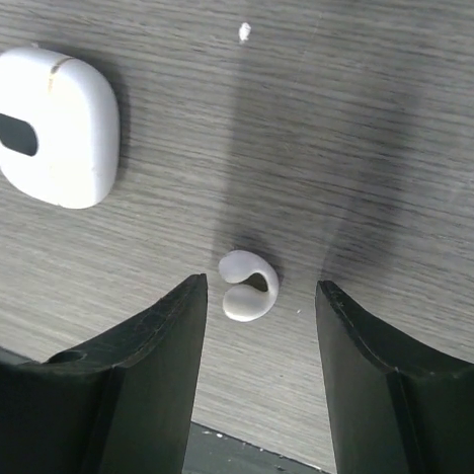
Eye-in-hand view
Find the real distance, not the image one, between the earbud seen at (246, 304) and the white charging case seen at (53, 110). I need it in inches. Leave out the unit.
4
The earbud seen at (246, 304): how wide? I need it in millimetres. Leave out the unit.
18
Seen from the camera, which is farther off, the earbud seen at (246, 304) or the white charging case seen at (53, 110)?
earbud
